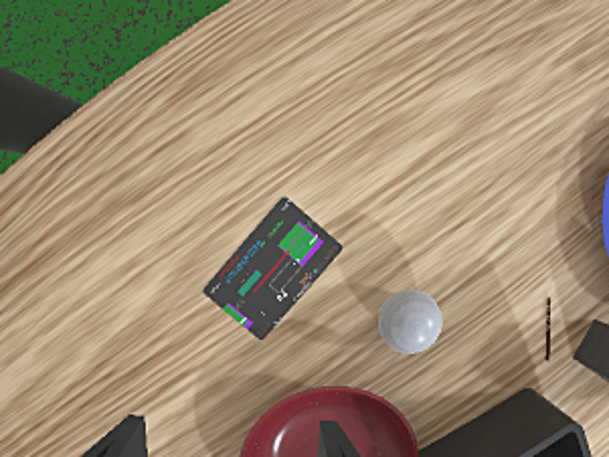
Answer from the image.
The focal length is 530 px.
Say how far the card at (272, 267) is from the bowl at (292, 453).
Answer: 13.8 cm
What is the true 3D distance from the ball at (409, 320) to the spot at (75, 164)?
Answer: 24.7 cm
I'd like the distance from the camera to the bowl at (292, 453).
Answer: 35.9 cm
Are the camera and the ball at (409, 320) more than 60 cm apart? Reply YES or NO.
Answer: NO
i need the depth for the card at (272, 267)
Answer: 35.3 cm
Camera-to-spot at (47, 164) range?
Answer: 33.9 cm
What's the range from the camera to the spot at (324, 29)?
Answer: 34.6 cm
